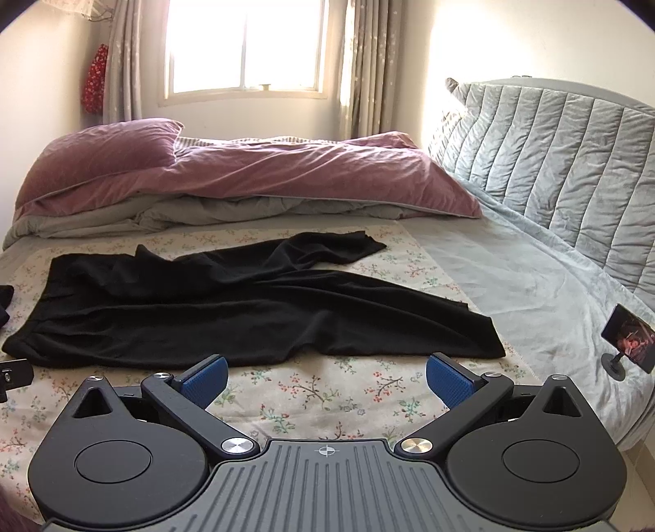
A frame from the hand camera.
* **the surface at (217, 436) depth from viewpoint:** 2.5 inches
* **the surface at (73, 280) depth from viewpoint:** 20.2 inches
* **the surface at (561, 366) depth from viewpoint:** 16.9 inches
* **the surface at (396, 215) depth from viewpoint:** 37.5 inches
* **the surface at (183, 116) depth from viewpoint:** 84.3 inches
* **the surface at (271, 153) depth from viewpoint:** 34.9 inches
